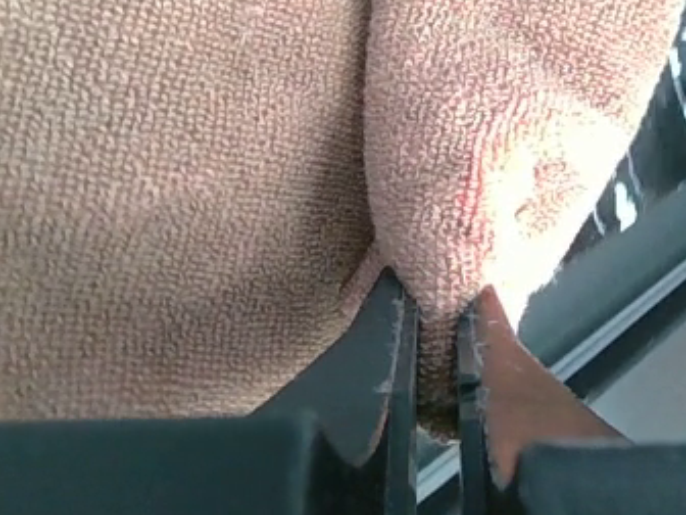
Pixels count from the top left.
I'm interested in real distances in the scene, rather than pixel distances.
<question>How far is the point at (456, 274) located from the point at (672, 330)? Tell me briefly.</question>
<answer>About 14.9 centimetres, straight-line.</answer>
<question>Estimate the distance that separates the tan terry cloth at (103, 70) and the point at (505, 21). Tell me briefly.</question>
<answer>Looks like 6.8 centimetres.</answer>
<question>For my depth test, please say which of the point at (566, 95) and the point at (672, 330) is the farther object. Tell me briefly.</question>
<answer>I think the point at (672, 330).</answer>
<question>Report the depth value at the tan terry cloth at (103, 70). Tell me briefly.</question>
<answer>It's roughly 13.3 centimetres from the lens.</answer>
